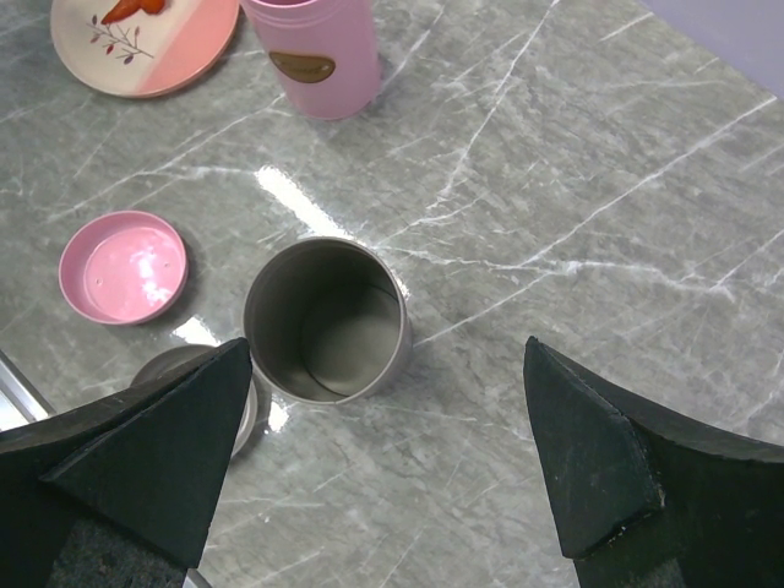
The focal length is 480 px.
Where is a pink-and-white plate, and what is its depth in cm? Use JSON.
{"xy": [145, 55], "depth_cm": 51.3}
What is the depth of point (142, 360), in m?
0.461
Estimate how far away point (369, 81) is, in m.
0.470
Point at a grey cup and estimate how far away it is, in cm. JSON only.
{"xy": [327, 327], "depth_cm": 45.4}
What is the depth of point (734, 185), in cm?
46.2
